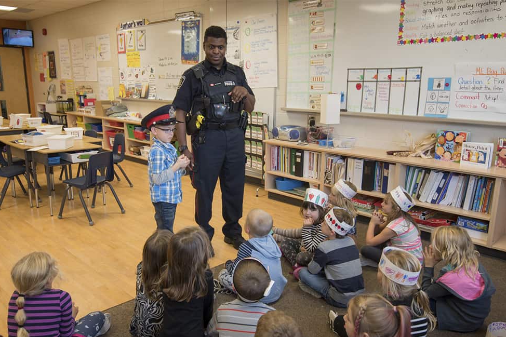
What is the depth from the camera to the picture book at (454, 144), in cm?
354.9
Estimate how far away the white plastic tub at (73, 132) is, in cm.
510.5
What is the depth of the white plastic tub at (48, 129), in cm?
521.5
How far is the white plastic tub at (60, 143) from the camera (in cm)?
430.5
